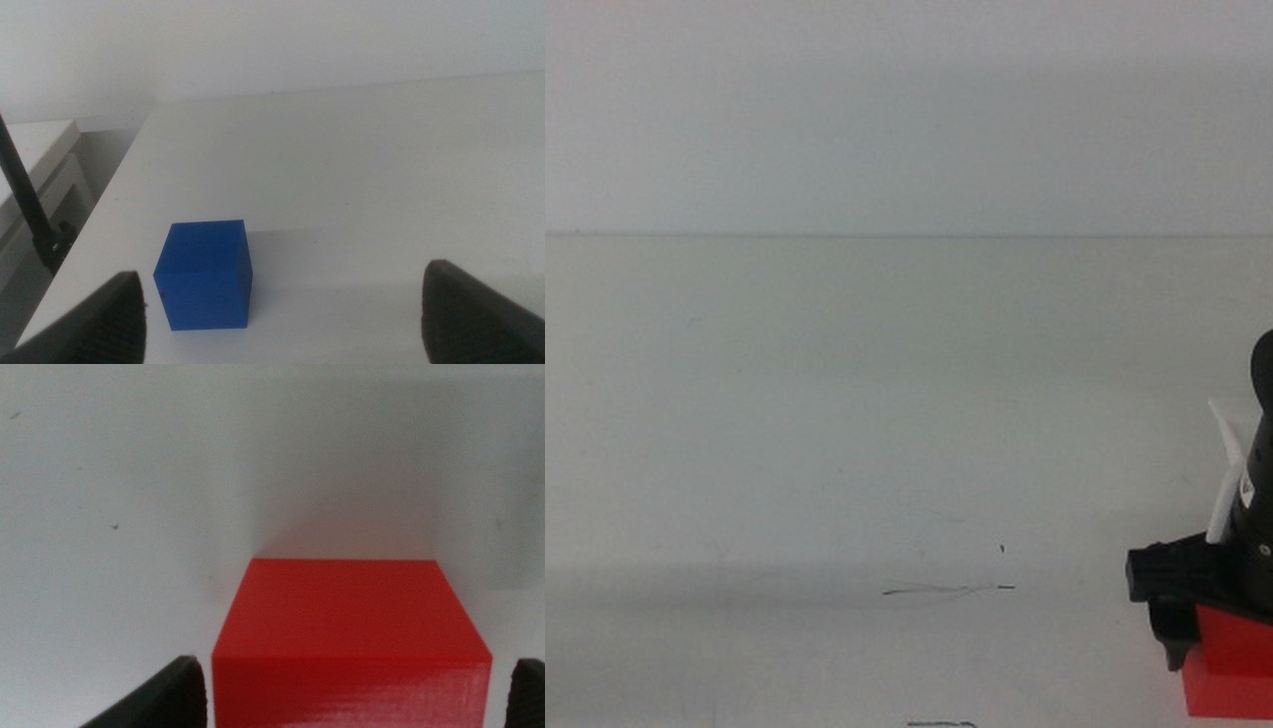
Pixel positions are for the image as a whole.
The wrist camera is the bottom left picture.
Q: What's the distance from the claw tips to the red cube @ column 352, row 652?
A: 0.025 metres
